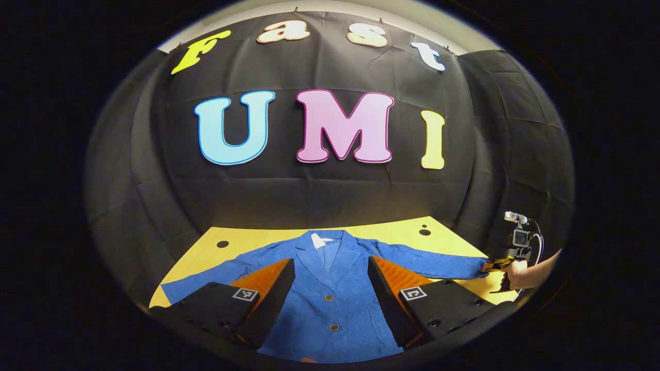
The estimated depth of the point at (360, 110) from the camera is 23 inches.
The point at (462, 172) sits 29 inches from the camera.
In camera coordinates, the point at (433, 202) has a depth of 31 inches.
